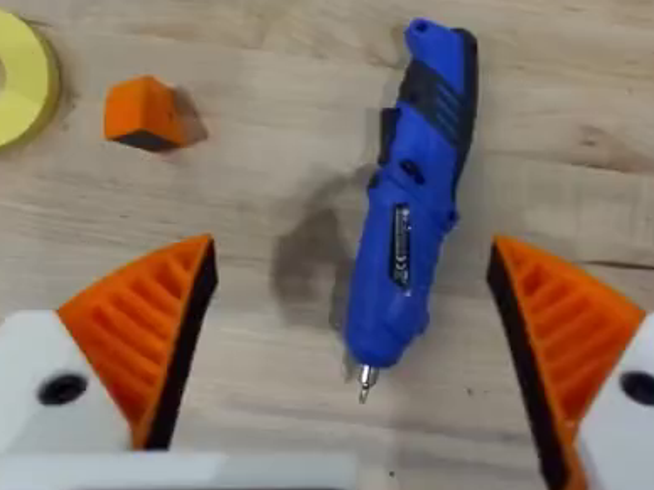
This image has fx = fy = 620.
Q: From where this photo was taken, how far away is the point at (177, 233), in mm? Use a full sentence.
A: The distance between the lens and the point at (177, 233) is 396 millimetres.
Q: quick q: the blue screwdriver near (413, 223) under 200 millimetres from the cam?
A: nope
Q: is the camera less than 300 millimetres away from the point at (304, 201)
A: nope
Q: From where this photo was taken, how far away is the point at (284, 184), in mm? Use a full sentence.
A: Looking through the camera, the point at (284, 184) is about 392 millimetres away.
